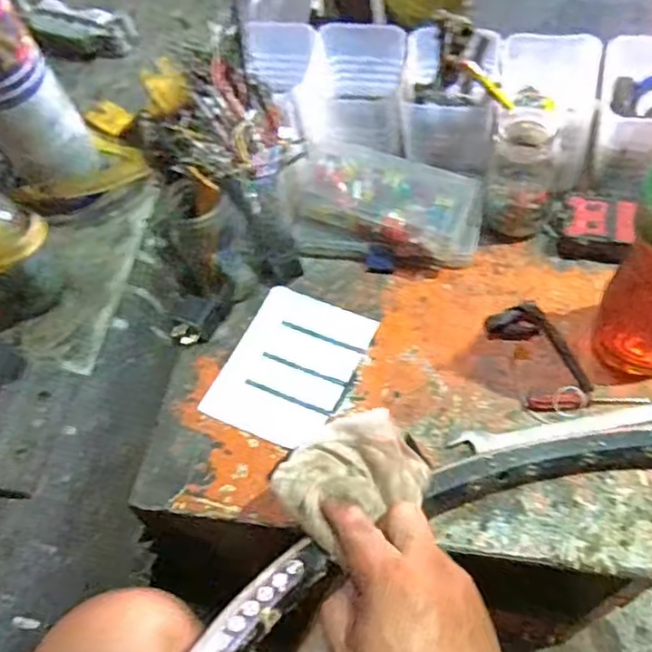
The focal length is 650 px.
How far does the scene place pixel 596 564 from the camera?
0.447 metres

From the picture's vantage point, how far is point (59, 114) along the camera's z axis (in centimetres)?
56.1

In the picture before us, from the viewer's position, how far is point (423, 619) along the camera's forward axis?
0.331 meters

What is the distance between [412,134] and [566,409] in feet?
0.983

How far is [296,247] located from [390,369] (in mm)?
161

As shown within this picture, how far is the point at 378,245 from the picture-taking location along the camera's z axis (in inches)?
24.30

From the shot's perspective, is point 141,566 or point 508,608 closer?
point 141,566

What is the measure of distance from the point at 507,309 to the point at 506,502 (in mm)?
175

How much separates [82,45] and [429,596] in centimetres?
61.7

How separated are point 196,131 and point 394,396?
10.82 inches

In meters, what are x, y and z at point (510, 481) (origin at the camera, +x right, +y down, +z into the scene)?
(0.141, 0.119, 0.468)

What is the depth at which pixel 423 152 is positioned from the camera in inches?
25.47

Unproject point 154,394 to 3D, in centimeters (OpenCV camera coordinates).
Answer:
(-14.5, 6.4, 58.5)

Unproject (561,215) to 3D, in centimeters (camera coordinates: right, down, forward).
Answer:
(22.0, -9.8, 59.7)

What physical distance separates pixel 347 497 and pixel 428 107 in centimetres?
37.9

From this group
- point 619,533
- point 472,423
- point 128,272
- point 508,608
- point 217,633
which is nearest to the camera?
point 217,633

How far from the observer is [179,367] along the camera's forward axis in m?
0.605

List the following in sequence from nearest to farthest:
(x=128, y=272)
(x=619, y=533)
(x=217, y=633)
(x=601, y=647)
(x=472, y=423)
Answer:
(x=217, y=633) < (x=619, y=533) < (x=472, y=423) < (x=128, y=272) < (x=601, y=647)

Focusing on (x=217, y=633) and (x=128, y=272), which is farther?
(x=128, y=272)

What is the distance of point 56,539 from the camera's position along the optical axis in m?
0.480

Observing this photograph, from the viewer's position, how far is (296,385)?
23.41 inches

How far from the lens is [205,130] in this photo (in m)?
0.589

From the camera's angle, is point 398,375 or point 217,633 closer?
point 217,633
